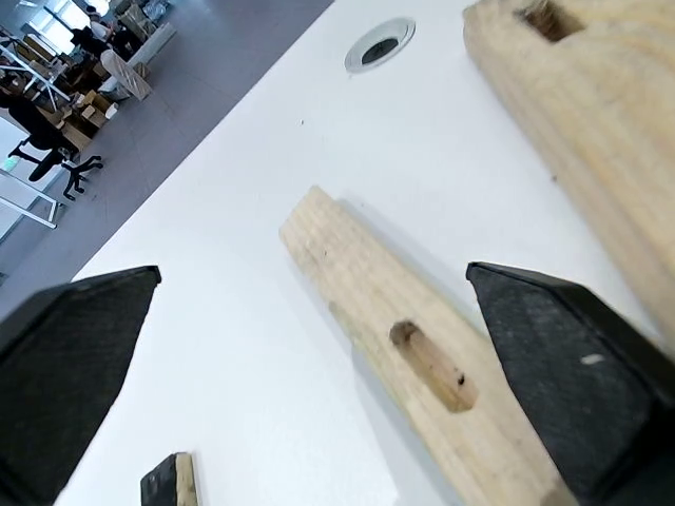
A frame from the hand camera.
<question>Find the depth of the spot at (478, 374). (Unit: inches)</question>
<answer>3.7 in</answer>
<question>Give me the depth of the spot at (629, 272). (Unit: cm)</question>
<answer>9.8 cm</answer>
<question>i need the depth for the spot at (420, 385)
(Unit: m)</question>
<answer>0.101 m</answer>
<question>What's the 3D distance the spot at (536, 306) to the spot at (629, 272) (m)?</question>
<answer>0.058 m</answer>
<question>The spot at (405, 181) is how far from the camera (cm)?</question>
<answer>17.6 cm</answer>
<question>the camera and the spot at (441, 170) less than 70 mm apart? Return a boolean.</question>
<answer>False</answer>
